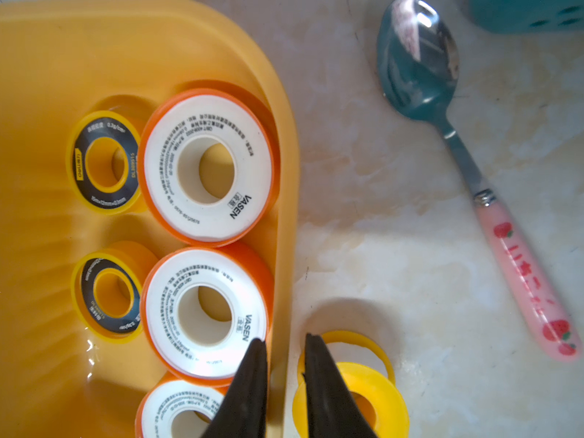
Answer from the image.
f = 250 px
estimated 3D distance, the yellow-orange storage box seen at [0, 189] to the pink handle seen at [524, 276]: 275 millimetres
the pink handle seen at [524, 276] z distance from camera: 121 millimetres
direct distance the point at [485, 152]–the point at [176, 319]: 181 millimetres
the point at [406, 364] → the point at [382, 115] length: 132 millimetres
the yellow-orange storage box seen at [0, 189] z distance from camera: 130 millimetres
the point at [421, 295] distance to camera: 140 millimetres
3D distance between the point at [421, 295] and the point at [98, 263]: 191 millimetres
